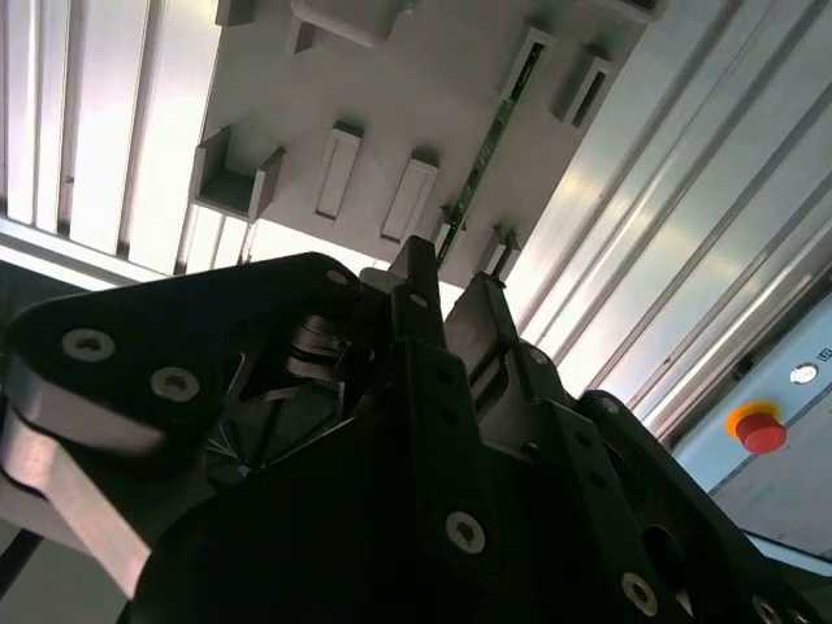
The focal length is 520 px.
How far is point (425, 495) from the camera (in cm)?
6.7
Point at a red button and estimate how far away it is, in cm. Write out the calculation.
Position in the image: (761, 434)
Endpoints: (746, 416), (775, 449)
Size in the image = sqrt((775 - 746)^2 + (449 - 416)^2) = 44 px
Real size ≈ 2.9 cm
Distance = focal length * real size / size in the image = 520 * 2.9 / 44 = 34.3 cm
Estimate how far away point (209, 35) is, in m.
0.279
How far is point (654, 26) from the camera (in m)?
0.270
